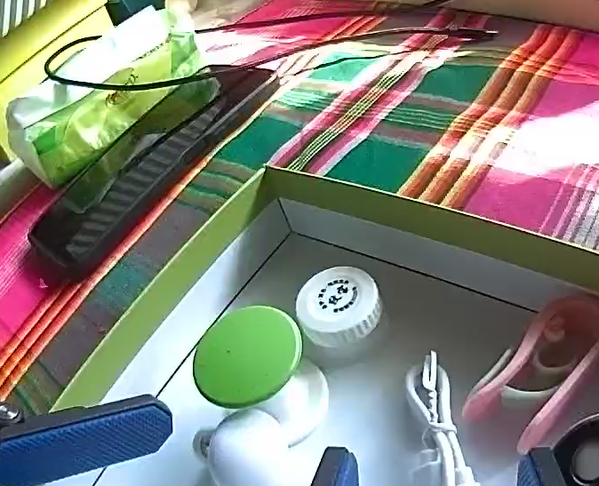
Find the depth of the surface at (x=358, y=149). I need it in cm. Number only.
25.4
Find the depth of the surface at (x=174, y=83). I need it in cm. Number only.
32.1
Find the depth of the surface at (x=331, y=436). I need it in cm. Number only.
15.8
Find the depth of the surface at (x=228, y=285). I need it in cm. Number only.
20.6
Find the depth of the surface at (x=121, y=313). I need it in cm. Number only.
23.3
